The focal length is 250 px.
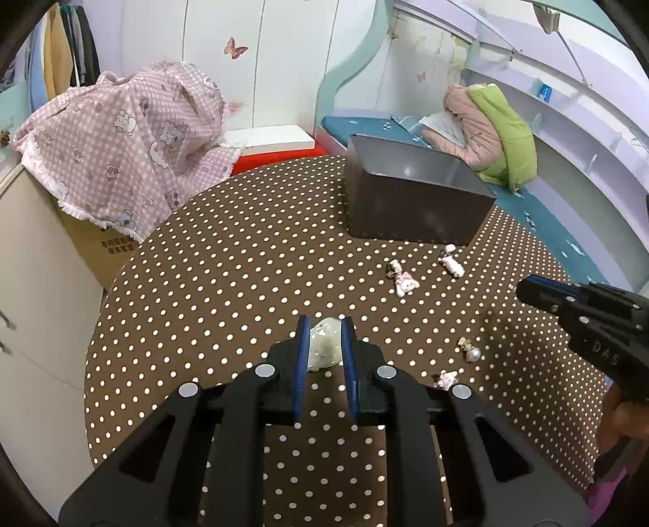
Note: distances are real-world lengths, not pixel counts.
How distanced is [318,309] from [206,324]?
0.08 meters

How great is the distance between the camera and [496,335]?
0.17 meters

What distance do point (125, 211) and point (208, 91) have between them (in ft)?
2.01

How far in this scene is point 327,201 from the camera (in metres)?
0.27

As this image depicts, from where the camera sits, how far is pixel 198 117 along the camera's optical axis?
2.553ft

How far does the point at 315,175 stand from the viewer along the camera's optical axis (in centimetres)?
30.3

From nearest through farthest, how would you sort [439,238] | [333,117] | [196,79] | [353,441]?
[353,441] < [439,238] < [196,79] < [333,117]

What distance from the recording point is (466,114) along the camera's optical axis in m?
1.02

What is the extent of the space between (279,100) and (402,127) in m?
0.82

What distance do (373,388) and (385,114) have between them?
1792mm

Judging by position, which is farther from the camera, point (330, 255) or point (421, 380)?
point (330, 255)

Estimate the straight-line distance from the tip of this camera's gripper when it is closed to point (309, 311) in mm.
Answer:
44

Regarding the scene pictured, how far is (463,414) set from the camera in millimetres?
51

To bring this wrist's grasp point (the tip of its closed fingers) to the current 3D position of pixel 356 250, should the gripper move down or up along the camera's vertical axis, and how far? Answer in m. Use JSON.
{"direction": "up", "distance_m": 0.044}

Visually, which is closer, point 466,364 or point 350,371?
point 350,371

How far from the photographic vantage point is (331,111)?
1.33 metres

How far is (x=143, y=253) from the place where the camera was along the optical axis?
18.4 cm

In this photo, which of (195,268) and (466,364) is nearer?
(466,364)

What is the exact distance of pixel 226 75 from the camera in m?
0.96

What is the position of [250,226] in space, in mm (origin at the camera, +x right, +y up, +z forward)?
(-70, 32, 224)

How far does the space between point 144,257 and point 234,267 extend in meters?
0.09

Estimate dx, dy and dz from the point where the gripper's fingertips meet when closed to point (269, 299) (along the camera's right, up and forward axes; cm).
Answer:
(-4.0, 0.7, 4.4)

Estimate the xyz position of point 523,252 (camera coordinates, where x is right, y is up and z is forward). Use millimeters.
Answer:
(271, 11, 262)

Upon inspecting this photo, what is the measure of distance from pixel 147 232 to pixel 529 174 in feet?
5.78

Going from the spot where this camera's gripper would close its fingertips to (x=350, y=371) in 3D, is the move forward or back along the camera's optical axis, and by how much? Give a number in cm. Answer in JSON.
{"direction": "back", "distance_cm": 5.2}

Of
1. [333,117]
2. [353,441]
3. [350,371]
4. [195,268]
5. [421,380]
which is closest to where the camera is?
[350,371]

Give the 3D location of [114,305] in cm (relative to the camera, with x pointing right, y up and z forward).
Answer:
(-16.8, -3.6, 14.4)
